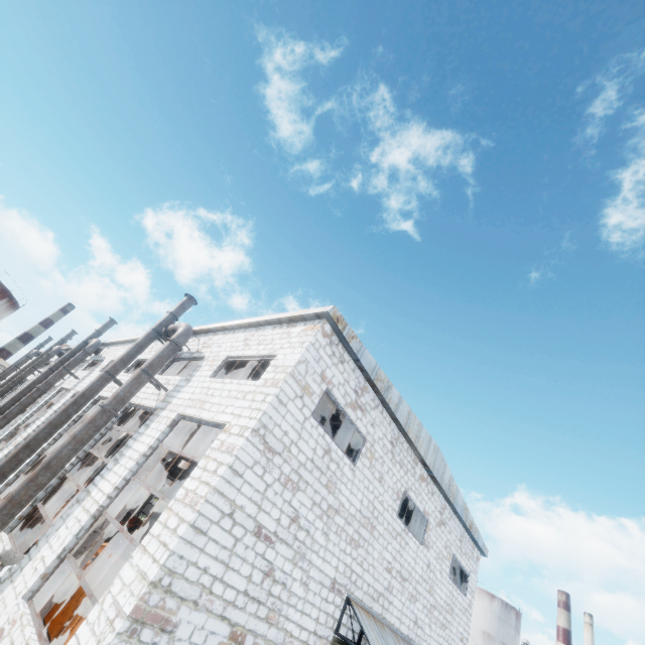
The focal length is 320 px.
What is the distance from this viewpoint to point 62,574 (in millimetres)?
8547

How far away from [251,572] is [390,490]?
20.9ft

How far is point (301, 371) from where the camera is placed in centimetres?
933

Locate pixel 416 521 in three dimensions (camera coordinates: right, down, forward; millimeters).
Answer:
(5899, 12459, 20188)

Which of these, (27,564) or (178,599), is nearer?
(178,599)

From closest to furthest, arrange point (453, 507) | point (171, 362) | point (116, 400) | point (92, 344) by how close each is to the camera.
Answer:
point (116, 400) < point (171, 362) < point (453, 507) < point (92, 344)

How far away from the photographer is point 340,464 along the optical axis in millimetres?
10242

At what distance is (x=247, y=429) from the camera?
7.98m

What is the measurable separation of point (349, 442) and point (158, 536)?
12356 millimetres

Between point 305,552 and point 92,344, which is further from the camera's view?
point 92,344

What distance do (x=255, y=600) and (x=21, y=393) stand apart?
24096 mm

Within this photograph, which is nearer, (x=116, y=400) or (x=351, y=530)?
(x=351, y=530)

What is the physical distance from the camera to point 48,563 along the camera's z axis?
7.95m

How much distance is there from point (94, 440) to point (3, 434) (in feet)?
46.3

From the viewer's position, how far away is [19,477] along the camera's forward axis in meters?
14.0

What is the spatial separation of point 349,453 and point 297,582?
956 cm

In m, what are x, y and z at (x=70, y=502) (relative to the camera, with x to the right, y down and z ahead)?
(-13.64, 9.72, 17.42)

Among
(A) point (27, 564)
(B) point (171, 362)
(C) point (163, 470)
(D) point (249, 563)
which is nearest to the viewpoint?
(D) point (249, 563)

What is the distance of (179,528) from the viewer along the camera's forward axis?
6617 millimetres

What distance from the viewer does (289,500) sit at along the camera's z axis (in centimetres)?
859

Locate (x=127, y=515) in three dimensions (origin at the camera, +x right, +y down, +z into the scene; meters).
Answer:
(-15.62, 15.46, 25.83)

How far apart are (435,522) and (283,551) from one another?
9670mm

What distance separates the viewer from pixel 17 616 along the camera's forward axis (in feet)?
23.3
